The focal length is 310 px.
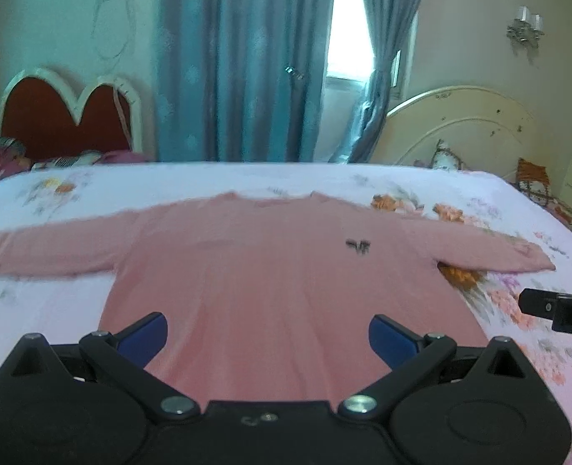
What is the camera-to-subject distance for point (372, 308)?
0.394 m

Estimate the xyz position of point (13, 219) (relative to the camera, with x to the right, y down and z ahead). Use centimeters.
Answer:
(-57.2, -3.4, 46.4)

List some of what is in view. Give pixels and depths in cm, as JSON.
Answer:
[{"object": "small black emblem", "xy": [358, 246], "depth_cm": 51.9}, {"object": "pink long-sleeved shirt", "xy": [260, 276], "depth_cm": 42.7}, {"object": "red headboard", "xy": [64, 114], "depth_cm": 133.8}]

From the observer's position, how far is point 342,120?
165.2 cm

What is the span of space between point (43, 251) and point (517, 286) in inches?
33.66

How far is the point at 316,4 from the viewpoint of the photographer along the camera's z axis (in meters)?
1.214

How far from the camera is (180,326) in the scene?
1.097 ft

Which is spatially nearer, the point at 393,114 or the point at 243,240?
the point at 243,240

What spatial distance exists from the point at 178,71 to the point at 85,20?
2.295 ft

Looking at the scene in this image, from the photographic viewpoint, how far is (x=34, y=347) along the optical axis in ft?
0.219

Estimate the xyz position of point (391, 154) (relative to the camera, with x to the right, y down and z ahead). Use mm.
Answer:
(626, -462, 1728)

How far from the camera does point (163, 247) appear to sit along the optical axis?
0.462m

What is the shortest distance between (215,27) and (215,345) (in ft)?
4.922

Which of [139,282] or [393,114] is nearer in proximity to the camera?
[139,282]

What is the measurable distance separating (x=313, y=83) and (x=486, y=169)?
1.359 meters

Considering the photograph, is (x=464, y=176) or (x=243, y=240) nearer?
(x=243, y=240)

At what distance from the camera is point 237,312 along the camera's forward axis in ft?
1.198

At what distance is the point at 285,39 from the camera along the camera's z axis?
132.2 cm
